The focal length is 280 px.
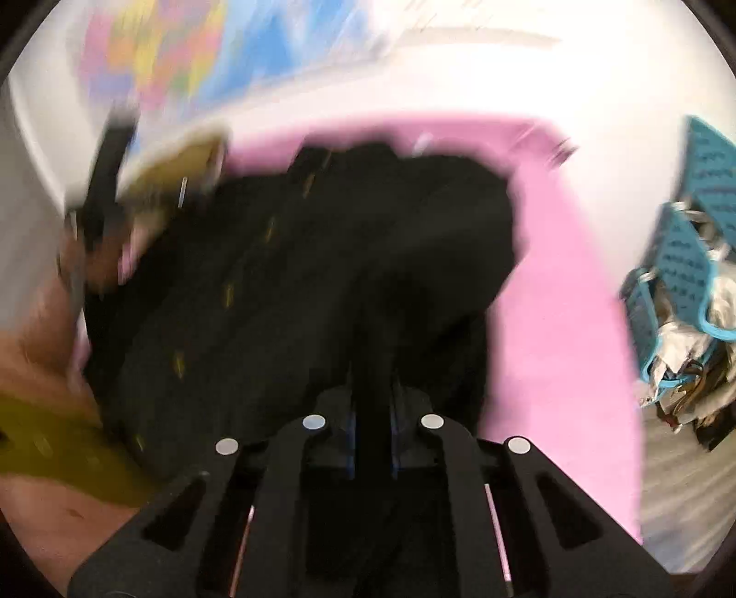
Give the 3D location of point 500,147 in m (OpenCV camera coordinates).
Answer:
(0.210, -0.243, 0.376)

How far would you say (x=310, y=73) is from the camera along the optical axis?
35.4 cm

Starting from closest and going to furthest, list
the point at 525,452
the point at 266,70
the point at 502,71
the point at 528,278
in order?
the point at 525,452
the point at 528,278
the point at 502,71
the point at 266,70

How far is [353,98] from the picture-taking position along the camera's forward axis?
0.384 metres

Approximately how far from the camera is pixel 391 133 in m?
0.405

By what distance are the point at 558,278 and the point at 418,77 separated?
1.209 feet

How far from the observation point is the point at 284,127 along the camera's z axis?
1.446ft

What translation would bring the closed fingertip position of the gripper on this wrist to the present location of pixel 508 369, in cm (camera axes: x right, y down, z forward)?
(8.1, 0.5, 2.1)

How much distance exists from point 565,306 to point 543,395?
70 mm

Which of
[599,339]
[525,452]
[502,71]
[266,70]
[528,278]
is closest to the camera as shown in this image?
[525,452]

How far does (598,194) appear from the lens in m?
0.393

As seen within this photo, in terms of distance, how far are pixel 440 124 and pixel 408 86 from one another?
8.3 centimetres

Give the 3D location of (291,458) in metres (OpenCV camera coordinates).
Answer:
(-0.021, 0.042, 0.064)

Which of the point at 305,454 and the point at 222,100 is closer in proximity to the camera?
the point at 305,454

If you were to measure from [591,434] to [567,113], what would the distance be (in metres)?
0.472

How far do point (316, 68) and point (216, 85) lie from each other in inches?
8.25

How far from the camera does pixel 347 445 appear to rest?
0.073 meters

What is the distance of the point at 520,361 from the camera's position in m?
0.151

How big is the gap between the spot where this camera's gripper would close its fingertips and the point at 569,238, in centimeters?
21.2

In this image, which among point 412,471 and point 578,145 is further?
point 578,145

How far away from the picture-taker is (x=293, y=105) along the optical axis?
1.326 feet

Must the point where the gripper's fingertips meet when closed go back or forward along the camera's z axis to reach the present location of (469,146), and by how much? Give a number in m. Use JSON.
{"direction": "forward", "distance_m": 0.260}

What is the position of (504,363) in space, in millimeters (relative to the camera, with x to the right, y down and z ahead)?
(80, 38, 153)

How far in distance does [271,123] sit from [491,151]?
0.393m

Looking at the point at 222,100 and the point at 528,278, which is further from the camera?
the point at 222,100

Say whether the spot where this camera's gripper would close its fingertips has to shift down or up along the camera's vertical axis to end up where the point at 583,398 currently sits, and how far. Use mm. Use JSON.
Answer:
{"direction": "down", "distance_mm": 22}

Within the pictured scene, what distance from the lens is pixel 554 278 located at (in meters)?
0.183
